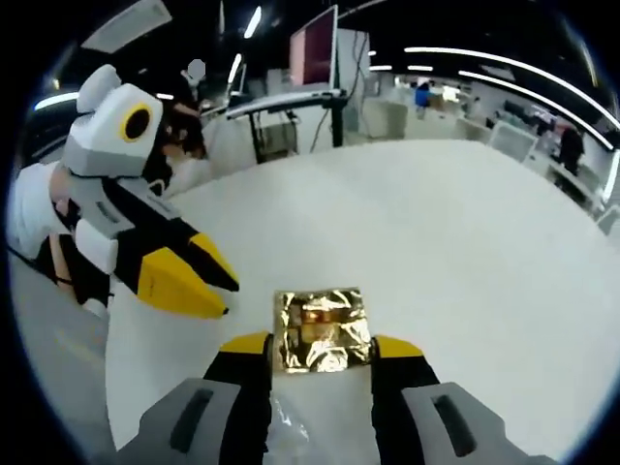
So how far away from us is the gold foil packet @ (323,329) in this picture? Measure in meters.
0.121 meters
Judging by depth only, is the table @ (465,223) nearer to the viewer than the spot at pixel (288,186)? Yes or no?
yes
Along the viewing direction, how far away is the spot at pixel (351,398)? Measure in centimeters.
9.2 centimeters
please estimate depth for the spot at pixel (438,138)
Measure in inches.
73.5 inches
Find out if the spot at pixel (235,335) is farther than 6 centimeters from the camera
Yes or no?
yes
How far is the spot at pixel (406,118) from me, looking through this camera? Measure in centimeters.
224.2 centimeters
